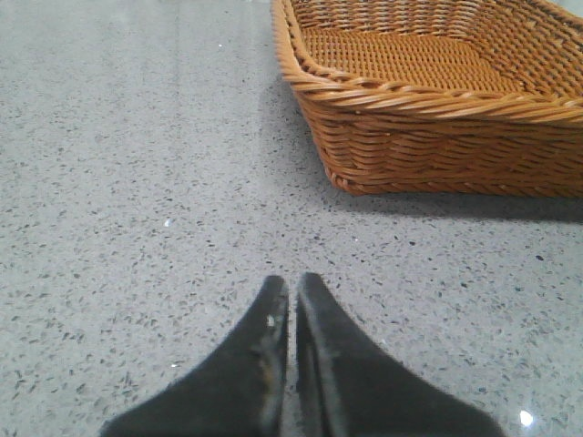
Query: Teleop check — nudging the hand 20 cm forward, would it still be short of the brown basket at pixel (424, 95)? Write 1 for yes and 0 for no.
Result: 0
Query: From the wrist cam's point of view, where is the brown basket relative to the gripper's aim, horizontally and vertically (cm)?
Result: right: 5.4 cm, up: 4.8 cm
